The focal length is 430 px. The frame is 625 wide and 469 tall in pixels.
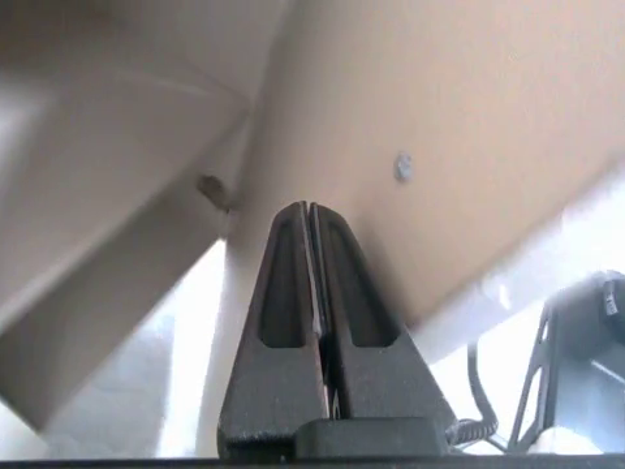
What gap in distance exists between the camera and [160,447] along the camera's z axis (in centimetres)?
65.6

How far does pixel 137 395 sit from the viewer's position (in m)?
0.69

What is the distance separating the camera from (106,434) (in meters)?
0.64

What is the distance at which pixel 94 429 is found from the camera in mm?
633
